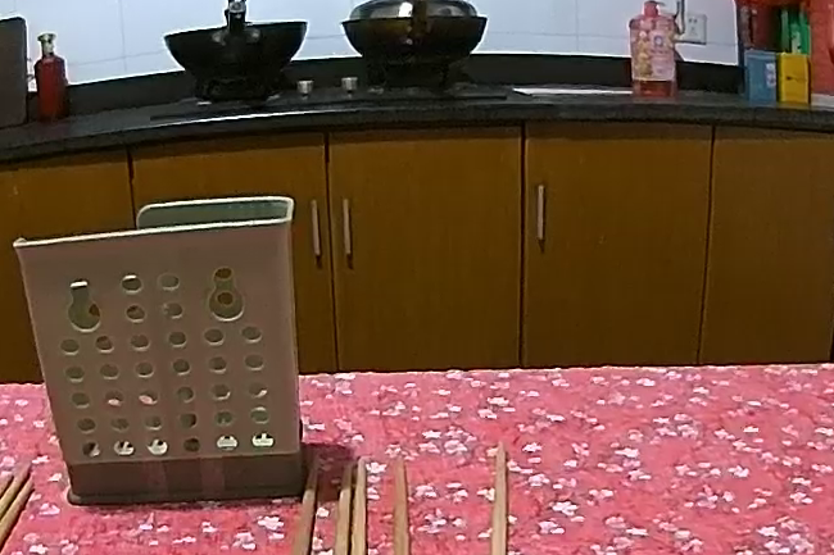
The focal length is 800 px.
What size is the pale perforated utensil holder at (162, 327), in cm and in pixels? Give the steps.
Real size ≈ 15.6 cm
Opposite edges: (152, 205), (167, 500)
Size in pixels = √((167 - 152)² + (500 - 205)²) = 295 px
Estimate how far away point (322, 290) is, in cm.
156.0
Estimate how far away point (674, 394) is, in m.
0.51
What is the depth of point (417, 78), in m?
1.66
